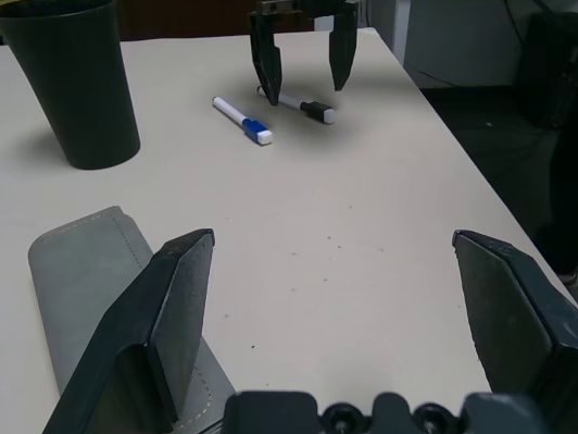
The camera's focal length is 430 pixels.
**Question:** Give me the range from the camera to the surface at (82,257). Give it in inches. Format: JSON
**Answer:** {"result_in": 8.7}

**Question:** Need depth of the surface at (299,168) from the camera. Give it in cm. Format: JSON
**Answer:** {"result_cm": 33.6}

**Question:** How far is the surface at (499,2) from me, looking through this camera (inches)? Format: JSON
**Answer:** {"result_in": 75.1}

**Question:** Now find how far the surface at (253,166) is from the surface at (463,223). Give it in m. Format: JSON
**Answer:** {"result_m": 0.163}

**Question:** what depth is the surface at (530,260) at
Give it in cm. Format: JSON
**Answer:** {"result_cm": 9.5}

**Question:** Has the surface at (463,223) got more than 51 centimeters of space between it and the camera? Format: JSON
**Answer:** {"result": false}

